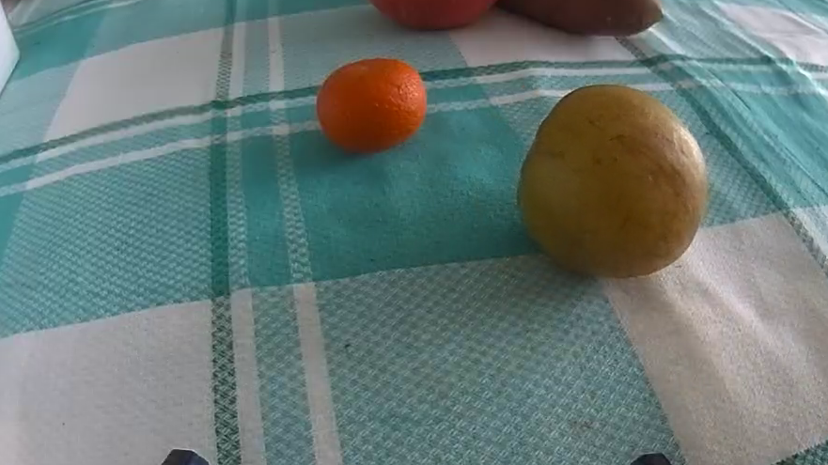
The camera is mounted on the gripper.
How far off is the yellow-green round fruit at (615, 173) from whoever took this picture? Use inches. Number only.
5
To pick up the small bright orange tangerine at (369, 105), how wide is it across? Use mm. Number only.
34
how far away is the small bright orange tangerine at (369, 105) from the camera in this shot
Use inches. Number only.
6
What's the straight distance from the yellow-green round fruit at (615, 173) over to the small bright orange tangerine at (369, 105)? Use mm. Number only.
79
